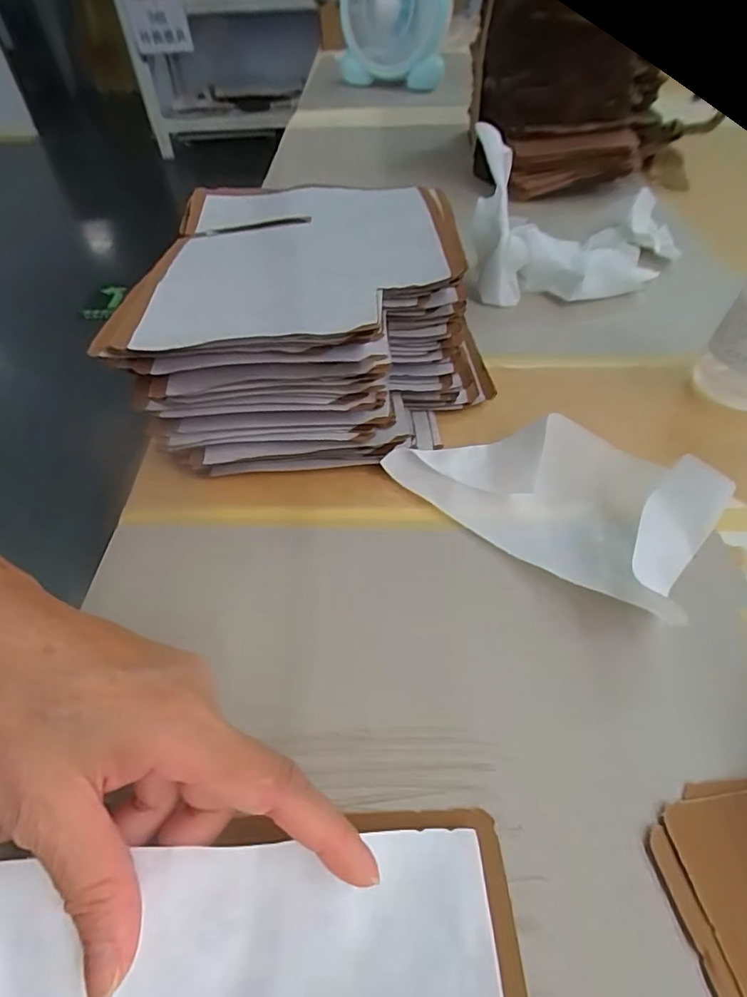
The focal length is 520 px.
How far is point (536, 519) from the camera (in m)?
0.292
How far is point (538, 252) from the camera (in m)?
0.441
